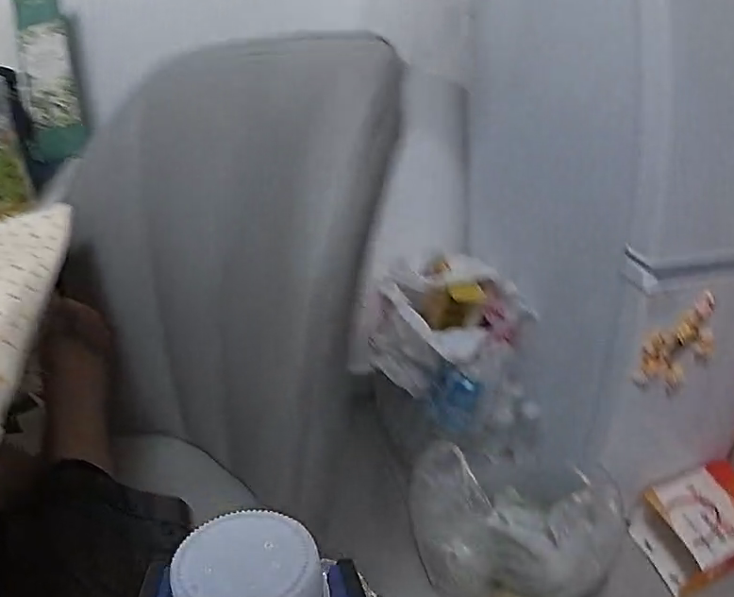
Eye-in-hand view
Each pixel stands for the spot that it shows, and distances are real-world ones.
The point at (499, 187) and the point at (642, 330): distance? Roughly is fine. About 41 centimeters
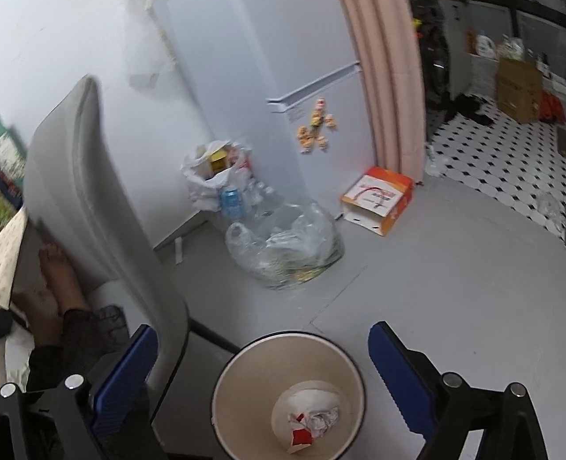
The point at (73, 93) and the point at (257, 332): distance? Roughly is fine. About 85 centimeters
